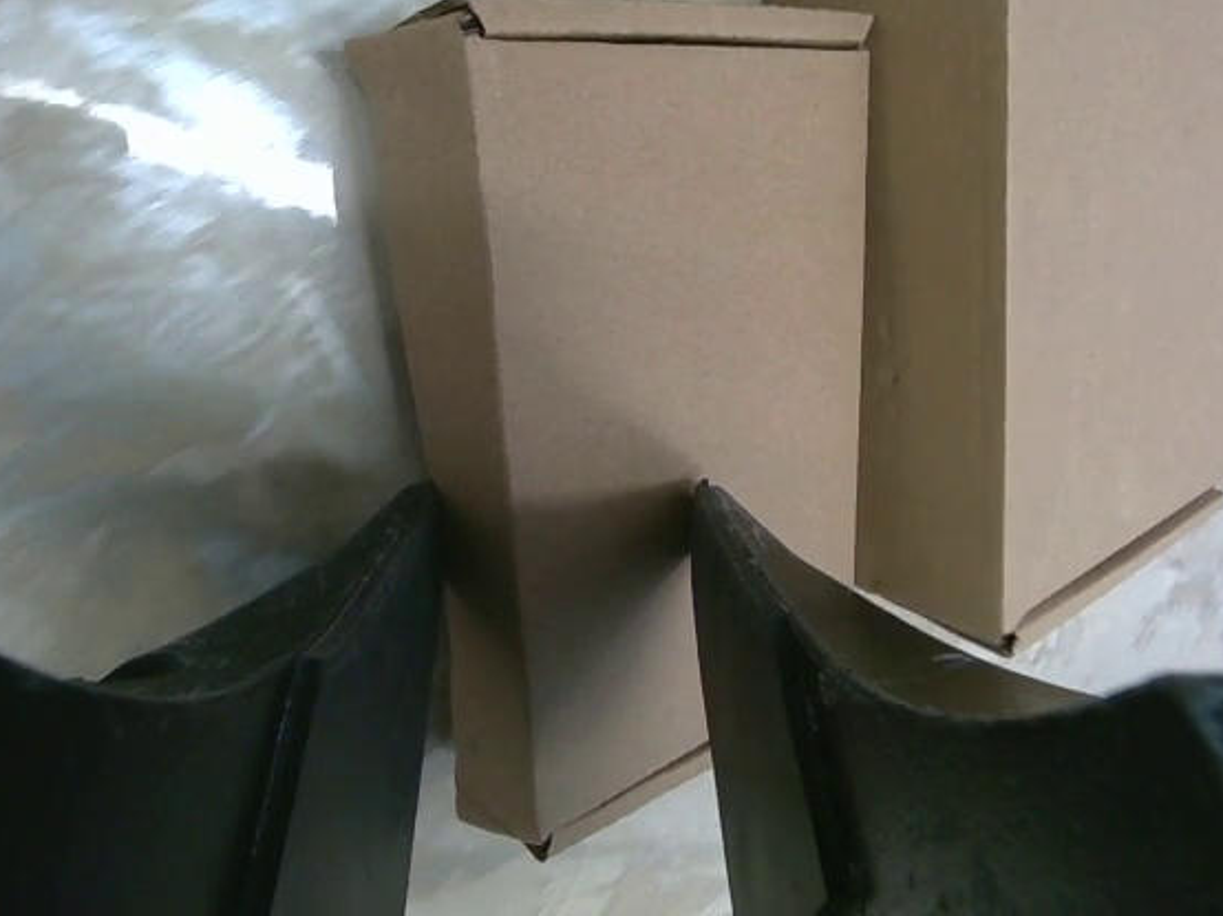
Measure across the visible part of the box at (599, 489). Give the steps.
Real size ~ 13.1 cm
Edges: (593, 829), (610, 0)
Apparent size = sqrt((610 - 593)**2 + (829 - 0)**2) = 829 px
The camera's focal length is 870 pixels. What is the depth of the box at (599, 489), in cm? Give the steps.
Depth = focal length * real size / apparent size = 870 * 13.1 / 829 = 13.7 cm
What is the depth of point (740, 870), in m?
0.104
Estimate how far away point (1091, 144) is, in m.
0.149
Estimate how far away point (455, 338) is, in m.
0.124
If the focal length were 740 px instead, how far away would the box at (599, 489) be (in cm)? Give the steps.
Depth = focal length * real size / apparent size = 740 * 13.1 / 829 = 11.7 cm
